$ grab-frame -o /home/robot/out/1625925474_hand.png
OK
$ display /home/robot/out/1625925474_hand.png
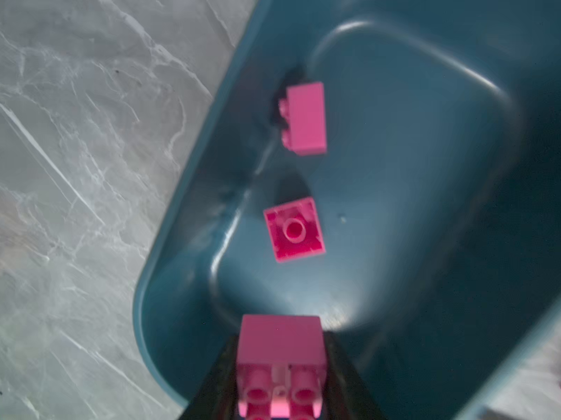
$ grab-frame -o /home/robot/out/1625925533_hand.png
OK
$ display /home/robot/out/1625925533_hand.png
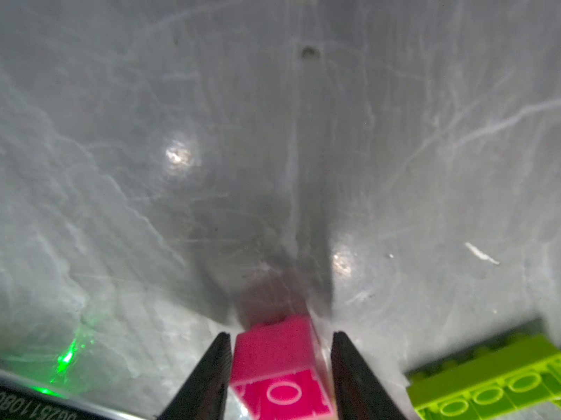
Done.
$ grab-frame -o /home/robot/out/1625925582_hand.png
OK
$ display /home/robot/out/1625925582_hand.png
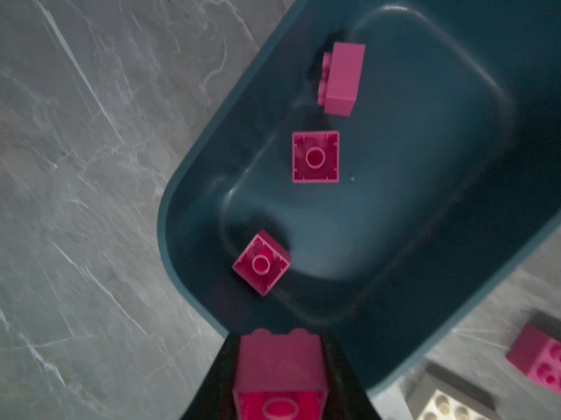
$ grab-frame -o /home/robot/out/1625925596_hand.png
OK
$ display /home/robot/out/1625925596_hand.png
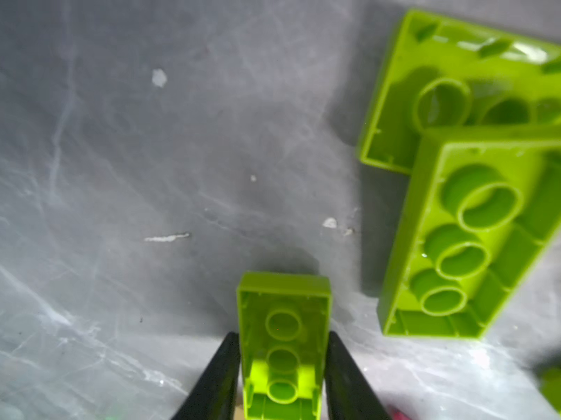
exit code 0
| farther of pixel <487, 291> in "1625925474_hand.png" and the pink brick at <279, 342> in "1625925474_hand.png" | pixel <487, 291> in "1625925474_hand.png" |
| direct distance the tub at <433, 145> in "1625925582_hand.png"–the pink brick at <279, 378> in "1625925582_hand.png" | 17.6 centimeters |
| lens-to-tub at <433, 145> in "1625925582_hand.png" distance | 17.0 centimeters |
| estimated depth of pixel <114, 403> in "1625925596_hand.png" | 12.7 centimeters |
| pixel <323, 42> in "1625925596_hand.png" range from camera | 6.5 centimeters |
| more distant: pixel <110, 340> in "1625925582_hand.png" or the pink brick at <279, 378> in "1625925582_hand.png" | pixel <110, 340> in "1625925582_hand.png" |
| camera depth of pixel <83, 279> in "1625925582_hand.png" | 22.1 centimeters |
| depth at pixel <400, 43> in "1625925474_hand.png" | 14.0 centimeters |
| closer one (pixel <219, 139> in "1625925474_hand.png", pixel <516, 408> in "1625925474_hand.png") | pixel <219, 139> in "1625925474_hand.png" |
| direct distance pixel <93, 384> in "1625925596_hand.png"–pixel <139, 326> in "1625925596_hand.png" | 5.2 centimeters |
